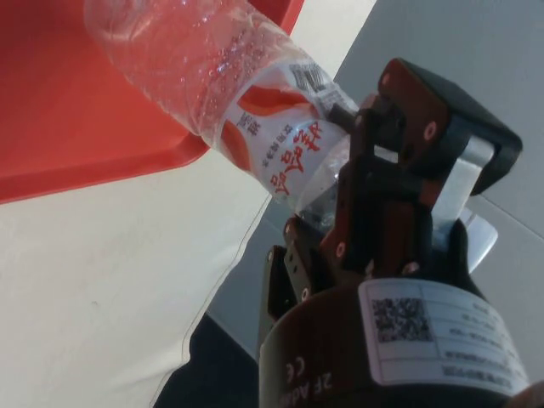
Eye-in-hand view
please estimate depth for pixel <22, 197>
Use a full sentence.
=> Pixel <22, 197> appears at a camera distance of 31.3 centimetres.
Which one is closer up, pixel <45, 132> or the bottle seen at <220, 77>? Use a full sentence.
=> Comparing how far pixel <45, 132> and the bottle seen at <220, 77> are from the camera, the nearer is the bottle seen at <220, 77>.
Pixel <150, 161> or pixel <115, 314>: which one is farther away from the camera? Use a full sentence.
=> Between pixel <150, 161> and pixel <115, 314>, the object deeper in the scene is pixel <115, 314>.
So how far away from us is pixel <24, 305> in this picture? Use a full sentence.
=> The distance between the camera and pixel <24, 305> comes out to 41.5 centimetres.
